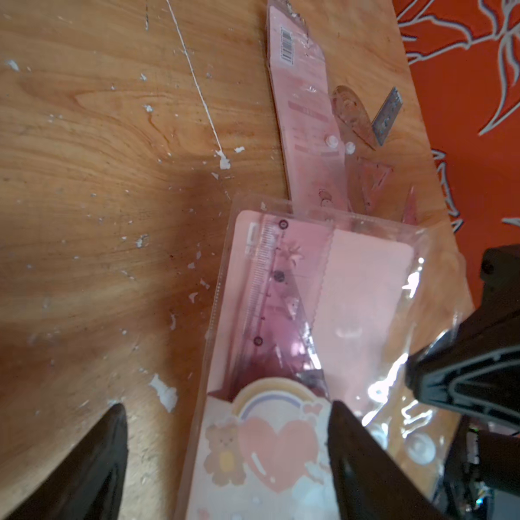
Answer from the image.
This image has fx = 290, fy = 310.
Centering the claw on the ruler set pouch at (320, 278) means moving it thirty-nine millimetres to the right and twenty-five millimetres up.
The gripper's remaining advance to be level with the ruler set pouch at (320, 278) is forty millimetres.
